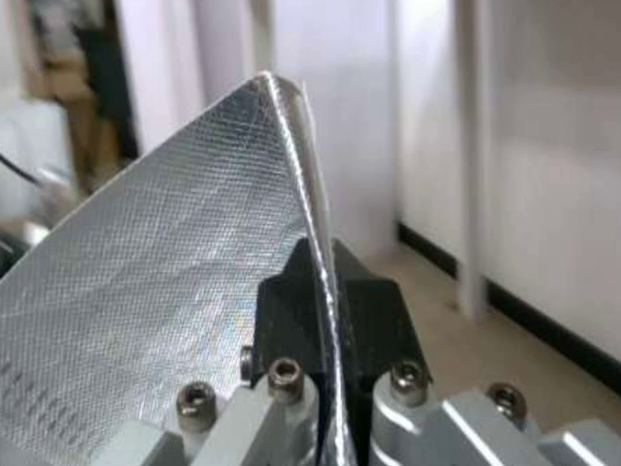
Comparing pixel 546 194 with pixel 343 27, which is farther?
pixel 343 27

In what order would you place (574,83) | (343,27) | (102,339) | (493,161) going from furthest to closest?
(343,27), (493,161), (574,83), (102,339)

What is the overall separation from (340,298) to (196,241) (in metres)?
0.065

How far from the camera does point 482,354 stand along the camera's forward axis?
1050 mm

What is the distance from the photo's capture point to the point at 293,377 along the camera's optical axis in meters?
0.092

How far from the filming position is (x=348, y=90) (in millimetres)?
1429

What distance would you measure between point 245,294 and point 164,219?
0.115 ft

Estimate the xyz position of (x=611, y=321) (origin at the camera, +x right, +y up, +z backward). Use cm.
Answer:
(57.7, -12.8, -90.2)

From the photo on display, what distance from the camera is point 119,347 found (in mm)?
157

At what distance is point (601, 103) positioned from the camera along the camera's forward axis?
85.5 cm

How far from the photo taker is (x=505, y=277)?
1155 millimetres

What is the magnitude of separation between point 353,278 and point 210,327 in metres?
0.063

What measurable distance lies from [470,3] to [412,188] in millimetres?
564

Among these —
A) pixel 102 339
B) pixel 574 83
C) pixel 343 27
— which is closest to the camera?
pixel 102 339

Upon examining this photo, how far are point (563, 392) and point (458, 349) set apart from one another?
22.4 cm

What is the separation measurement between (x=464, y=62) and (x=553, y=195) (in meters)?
0.283

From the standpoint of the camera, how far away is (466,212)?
1.124 meters

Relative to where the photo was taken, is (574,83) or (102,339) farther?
(574,83)

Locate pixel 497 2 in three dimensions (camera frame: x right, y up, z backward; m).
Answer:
(0.414, 0.386, -1.045)

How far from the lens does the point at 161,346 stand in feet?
0.524

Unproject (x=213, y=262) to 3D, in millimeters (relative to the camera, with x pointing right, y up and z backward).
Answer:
(-35, -8, -160)

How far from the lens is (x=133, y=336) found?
0.159m

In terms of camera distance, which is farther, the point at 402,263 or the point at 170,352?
the point at 402,263
